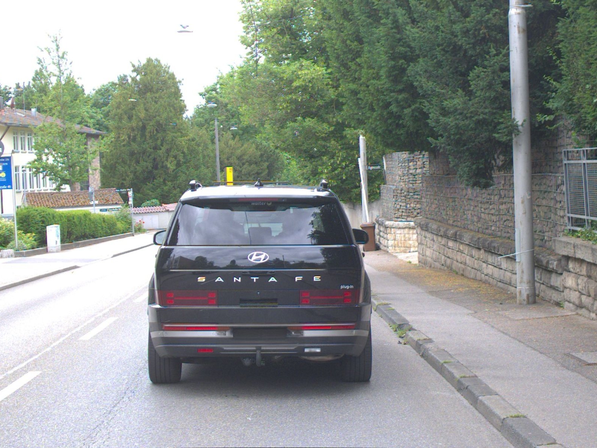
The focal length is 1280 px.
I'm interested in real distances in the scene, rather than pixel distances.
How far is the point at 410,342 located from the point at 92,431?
6.40 meters

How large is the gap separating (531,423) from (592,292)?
6537 mm

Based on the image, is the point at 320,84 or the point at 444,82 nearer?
the point at 444,82

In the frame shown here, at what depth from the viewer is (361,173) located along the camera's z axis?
167 ft

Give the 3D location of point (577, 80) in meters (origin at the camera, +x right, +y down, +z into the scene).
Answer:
(3.30, -1.69, 15.17)

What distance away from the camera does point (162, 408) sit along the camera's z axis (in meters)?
9.94

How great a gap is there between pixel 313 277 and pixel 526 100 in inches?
293

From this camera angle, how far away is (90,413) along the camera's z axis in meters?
9.72

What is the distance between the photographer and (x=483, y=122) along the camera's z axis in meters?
16.7

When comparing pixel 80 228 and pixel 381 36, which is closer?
pixel 381 36

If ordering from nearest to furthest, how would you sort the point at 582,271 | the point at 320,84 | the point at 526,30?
the point at 582,271 < the point at 526,30 < the point at 320,84

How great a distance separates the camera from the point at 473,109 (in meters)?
16.8

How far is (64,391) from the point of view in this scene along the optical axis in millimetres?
11017

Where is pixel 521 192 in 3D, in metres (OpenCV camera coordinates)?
(3.45, -0.49, 19.83)

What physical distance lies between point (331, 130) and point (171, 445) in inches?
1684

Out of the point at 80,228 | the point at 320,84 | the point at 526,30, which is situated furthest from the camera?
the point at 80,228

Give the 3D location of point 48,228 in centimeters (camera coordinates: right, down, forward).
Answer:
(-996, 17, 5075)

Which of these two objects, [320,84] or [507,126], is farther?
[320,84]

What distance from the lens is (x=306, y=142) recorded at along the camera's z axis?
52.8 metres

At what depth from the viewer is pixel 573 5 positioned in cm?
1779

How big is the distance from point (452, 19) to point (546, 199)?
3663mm

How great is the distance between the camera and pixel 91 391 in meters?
11.0

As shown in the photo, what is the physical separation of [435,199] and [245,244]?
18.8 m
